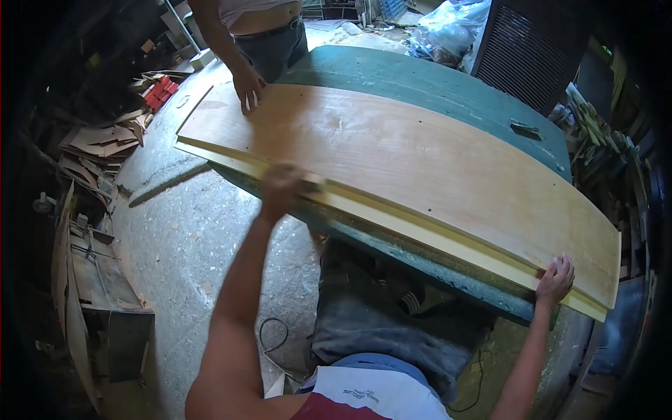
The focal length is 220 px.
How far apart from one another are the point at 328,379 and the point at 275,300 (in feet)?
3.137

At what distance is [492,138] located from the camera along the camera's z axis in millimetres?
448

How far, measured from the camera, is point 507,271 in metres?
0.368

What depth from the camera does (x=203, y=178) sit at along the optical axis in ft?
4.990

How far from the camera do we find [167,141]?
5.783 ft

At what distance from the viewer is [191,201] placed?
147.5 centimetres

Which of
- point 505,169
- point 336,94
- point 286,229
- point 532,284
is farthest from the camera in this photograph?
point 286,229

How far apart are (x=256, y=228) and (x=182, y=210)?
1.527 m

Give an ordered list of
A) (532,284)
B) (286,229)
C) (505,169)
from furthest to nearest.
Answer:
1. (286,229)
2. (505,169)
3. (532,284)

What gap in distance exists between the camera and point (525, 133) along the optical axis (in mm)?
489

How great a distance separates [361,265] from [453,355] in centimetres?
37.0

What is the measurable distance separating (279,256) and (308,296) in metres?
0.276

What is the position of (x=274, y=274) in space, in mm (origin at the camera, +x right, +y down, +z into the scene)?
(-341, 302, 1149)

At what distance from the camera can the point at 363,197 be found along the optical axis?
0.458 meters

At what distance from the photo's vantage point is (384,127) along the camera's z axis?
19.65 inches

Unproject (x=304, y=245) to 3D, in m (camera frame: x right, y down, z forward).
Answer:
(-0.172, 0.137, 1.190)

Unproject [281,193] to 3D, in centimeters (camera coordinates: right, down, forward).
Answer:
(-12.1, -6.2, 47.0)

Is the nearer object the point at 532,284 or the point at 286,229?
the point at 532,284

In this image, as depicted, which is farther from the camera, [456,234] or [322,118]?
[322,118]

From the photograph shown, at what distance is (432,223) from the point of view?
1.368ft

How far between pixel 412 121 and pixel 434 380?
2.142 ft

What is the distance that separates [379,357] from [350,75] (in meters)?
0.891

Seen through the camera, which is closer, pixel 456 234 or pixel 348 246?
pixel 456 234
